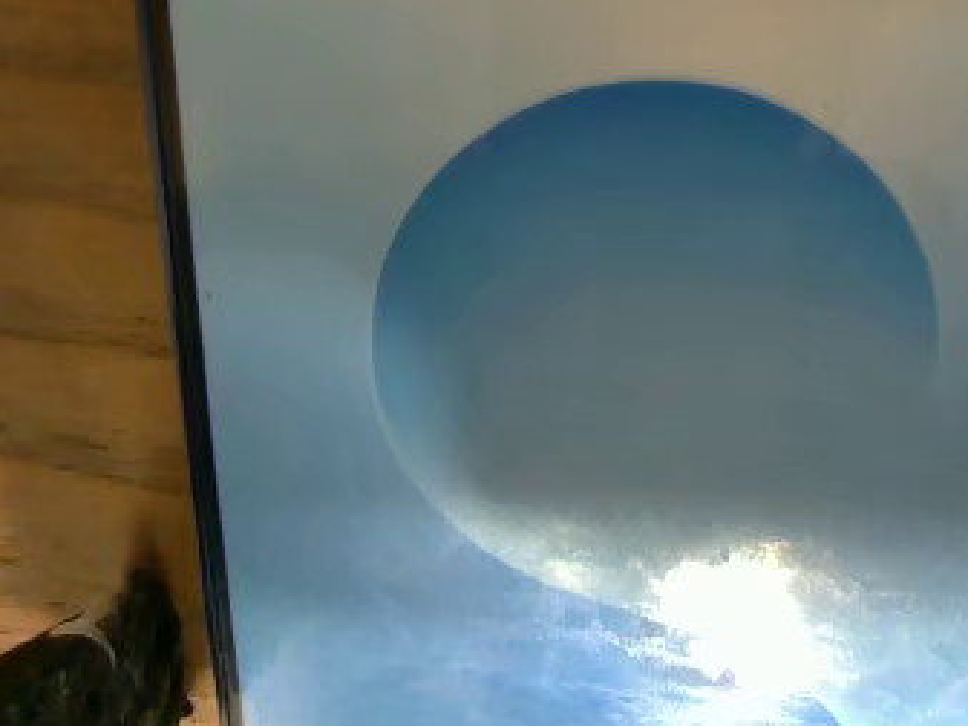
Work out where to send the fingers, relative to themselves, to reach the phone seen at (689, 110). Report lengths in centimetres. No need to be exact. 1 centimeter to the right, 6 centimeters up, 0 centimeters back
